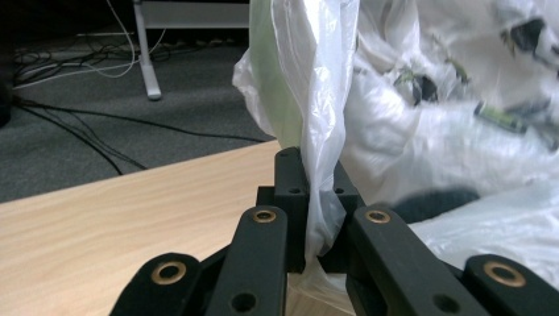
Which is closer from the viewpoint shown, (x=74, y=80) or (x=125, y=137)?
(x=125, y=137)

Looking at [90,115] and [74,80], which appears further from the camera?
[74,80]

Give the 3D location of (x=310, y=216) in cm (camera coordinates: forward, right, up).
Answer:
(8.1, 0.9, -1.7)

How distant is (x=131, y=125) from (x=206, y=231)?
1.254m

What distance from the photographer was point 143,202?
0.365 metres

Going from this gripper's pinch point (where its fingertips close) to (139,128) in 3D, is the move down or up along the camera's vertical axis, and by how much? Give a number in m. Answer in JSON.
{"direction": "up", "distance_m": 0.154}

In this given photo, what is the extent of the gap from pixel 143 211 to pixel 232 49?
207.7 cm

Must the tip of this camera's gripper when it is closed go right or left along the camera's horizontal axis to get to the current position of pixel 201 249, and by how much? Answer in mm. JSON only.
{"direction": "left", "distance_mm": 100}

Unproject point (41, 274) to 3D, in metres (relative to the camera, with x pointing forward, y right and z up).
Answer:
(0.283, -0.237, -0.116)

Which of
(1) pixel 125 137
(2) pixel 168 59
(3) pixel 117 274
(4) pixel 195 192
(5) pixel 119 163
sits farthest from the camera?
(2) pixel 168 59

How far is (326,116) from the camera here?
0.086 m

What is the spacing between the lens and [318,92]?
0.086m

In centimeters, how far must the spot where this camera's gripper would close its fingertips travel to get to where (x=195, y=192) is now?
30.5

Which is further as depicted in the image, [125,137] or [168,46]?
[168,46]

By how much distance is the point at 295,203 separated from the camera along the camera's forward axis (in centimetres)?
8.1

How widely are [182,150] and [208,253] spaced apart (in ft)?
3.570

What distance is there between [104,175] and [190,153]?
35.8 cm

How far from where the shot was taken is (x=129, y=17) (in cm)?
170.1

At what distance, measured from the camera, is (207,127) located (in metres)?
1.497

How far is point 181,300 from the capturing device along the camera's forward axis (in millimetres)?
51

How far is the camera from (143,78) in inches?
67.70

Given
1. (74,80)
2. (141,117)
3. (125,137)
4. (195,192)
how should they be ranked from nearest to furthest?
1. (195,192)
2. (125,137)
3. (141,117)
4. (74,80)

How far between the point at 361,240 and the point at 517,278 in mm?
30

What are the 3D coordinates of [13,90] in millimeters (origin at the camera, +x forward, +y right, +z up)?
(1422, -1328, 341)

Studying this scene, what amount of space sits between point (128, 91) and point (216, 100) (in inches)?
19.24

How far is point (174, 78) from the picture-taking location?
1784mm

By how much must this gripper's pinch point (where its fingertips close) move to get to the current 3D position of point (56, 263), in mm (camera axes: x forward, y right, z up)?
(179, -240, -102)
